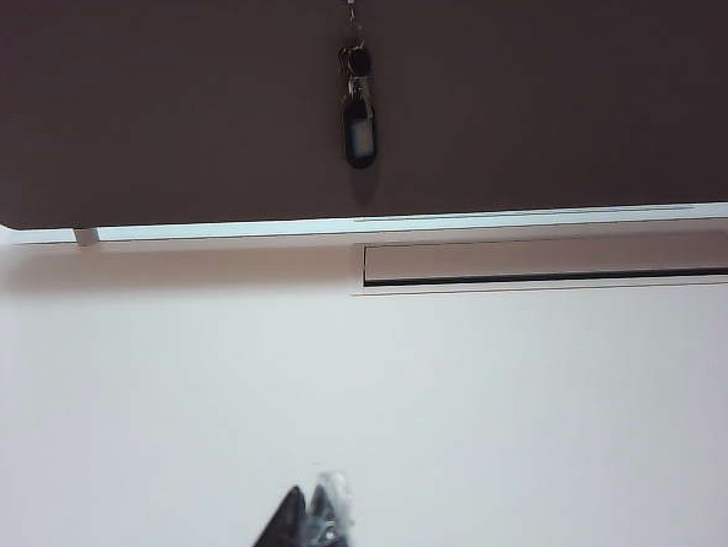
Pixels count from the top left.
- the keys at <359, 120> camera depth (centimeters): 57
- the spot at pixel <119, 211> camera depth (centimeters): 62
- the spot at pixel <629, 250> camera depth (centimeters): 57
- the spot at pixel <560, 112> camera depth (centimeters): 57
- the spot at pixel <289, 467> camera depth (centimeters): 32
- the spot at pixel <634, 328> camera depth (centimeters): 44
